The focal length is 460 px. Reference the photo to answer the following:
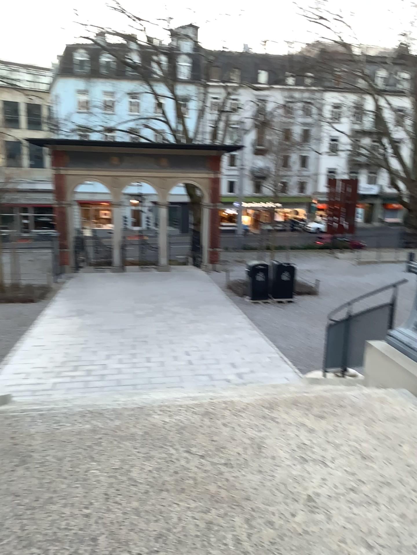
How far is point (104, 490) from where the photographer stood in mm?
2383

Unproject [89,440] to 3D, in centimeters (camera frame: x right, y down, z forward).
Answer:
(-73, 104, 285)

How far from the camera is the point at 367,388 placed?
3719 millimetres

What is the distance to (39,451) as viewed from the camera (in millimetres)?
2734

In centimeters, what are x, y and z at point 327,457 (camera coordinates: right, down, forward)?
(71, 110, 272)

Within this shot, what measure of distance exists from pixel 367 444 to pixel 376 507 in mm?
605

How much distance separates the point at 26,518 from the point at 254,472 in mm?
1180

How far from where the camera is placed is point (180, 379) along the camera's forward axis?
3.90 metres

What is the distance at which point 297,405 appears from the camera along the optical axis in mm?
3354

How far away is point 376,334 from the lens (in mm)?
4535

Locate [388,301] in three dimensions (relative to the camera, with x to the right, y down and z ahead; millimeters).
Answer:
(1836, 304, 4676)

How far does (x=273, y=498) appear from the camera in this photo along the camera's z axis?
2346mm

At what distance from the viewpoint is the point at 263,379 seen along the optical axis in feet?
13.4

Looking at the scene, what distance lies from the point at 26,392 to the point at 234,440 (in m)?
1.70

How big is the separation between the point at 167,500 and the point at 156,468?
28 cm

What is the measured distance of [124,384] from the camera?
373cm
